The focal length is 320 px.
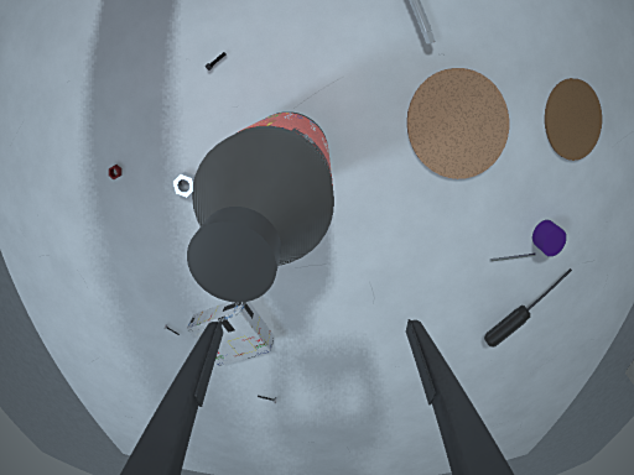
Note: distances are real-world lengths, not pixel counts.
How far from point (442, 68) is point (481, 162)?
0.092 m

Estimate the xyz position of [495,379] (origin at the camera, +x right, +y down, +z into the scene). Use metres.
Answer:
(0.271, 0.215, 0.404)

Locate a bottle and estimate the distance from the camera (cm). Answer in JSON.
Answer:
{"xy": [265, 187], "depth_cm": 11.8}

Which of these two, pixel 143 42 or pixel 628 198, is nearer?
pixel 143 42

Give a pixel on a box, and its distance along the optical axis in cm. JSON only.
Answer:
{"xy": [238, 330], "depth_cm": 32.1}

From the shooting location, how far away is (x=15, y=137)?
0.824 feet

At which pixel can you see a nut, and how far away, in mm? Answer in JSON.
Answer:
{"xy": [180, 187], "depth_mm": 277}

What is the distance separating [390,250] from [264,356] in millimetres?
204

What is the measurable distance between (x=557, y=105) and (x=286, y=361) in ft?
1.373

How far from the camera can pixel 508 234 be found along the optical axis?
0.981 ft

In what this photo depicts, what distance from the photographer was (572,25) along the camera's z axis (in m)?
0.197

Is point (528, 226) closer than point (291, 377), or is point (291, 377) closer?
point (528, 226)

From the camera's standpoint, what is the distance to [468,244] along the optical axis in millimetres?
305

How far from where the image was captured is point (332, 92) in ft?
0.806

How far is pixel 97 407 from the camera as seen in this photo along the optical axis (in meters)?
0.475

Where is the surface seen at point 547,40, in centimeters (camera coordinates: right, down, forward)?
(21.9, -18.7, 20.9)

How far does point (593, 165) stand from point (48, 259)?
2.217 ft

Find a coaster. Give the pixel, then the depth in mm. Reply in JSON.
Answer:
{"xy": [457, 123], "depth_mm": 249}

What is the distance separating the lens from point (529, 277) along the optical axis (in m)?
0.323

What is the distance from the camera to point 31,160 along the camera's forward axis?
0.868 feet

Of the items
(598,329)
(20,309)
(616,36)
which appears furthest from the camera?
(20,309)

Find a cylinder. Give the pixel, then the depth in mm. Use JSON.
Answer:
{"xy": [549, 238], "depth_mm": 274}

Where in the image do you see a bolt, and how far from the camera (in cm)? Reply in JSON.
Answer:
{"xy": [216, 61], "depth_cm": 22.9}
